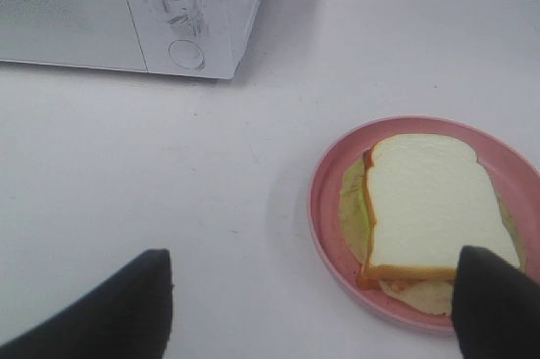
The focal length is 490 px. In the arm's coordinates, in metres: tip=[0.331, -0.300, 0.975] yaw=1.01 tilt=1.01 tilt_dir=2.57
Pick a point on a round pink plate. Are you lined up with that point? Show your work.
Round pink plate: at (328, 186)
Going straight down, the gripper lands: below the image
Error right in the image: about 0.026 m
Error up in the image: about 0.190 m
Image right, in the arm's axes = (cos(yaw), sin(yaw)) = (cos(1.01), sin(1.01)) = (0.532, 0.847)
Image up, in the arm's axes = (-sin(yaw), cos(yaw)) = (-0.847, 0.532)
Move = error right * image right + error up * image up = 0.026 * (0.532, 0.847) + 0.190 * (-0.847, 0.532) = (-0.147, 0.123) m
Target = tip + move = (0.331, -0.300) + (-0.147, 0.123) = (0.184, -0.177) m
Length of the move = sqrt((-0.147)^2 + 0.123^2) = 0.192 m
Lined up (within 0.02 m)? 0.192 >= 0.02, so no
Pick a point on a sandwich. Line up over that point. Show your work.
Sandwich: at (426, 205)
Going straight down, the gripper lands: below the image
Error right in the image: about 0.100 m
Error up in the image: about 0.150 m
Image right, in the arm's axes = (cos(yaw), sin(yaw)) = (cos(1.01), sin(1.01)) = (0.532, 0.847)
Image up, in the arm's axes = (-sin(yaw), cos(yaw)) = (-0.847, 0.532)
Move = error right * image right + error up * image up = 0.100 * (0.532, 0.847) + 0.150 * (-0.847, 0.532) = (-0.074, 0.164) m
Target = tip + move = (0.331, -0.300) + (-0.074, 0.164) = (0.257, -0.136) m
Length of the move = sqrt((-0.074)^2 + 0.164^2) = 0.180 m
Already lined up (within 0.02 m)? 0.180 >= 0.02, so no
